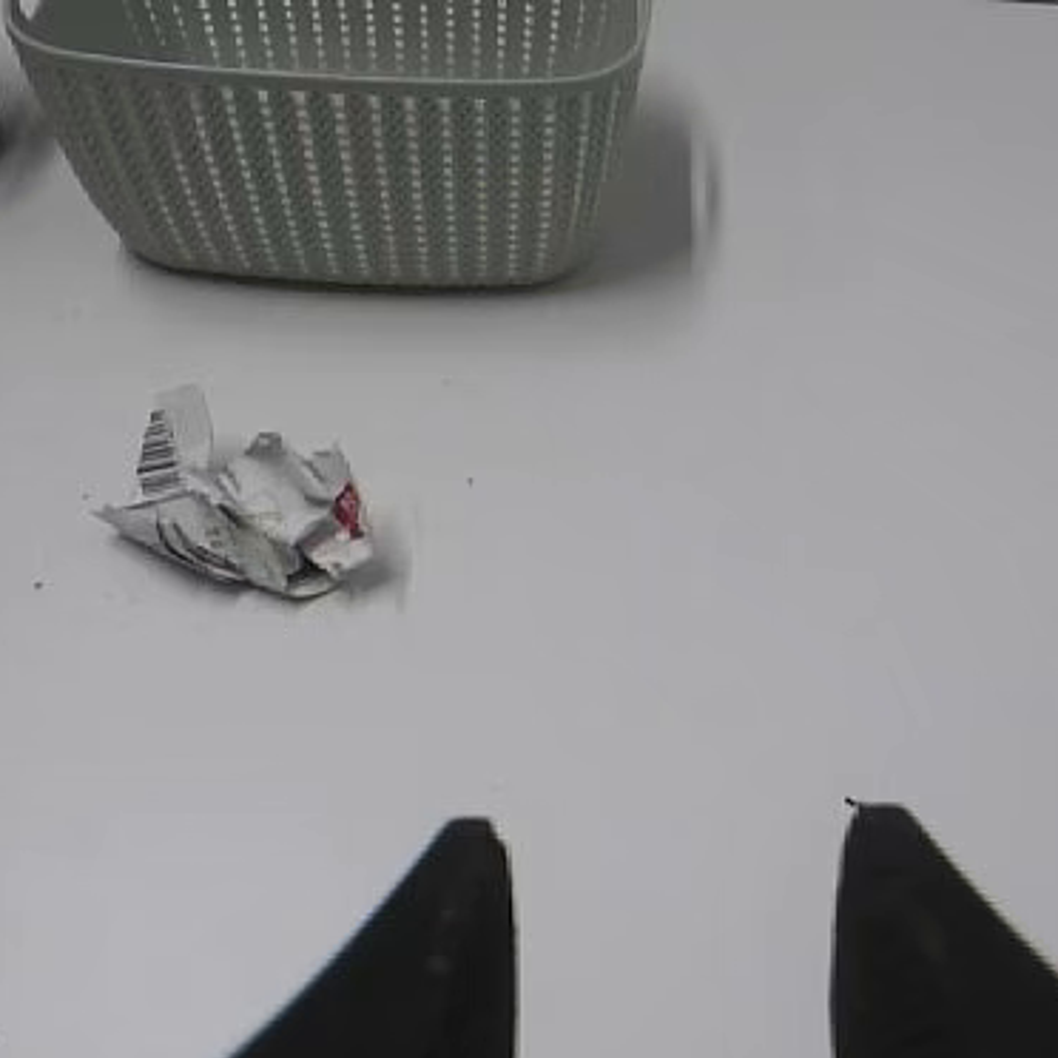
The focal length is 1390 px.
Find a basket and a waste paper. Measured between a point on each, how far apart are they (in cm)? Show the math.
Basket: pixel (337, 146), depth ≈ 44.8 cm
Waste paper: pixel (240, 510), depth ≈ 40.8 cm
Offset in the image plane ≈ 12.1 cm
Depth offset = 44.8 − 40.8 = 4.0 cm
Total distance = √(offset in the image plane² + depth offset²) = √(12.1² + 4.0²) = 12.7 cm
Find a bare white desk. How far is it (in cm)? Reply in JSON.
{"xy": [920, 459], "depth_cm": 47.1}
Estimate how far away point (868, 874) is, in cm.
10.5
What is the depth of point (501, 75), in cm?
57.3
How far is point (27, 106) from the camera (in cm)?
55.6
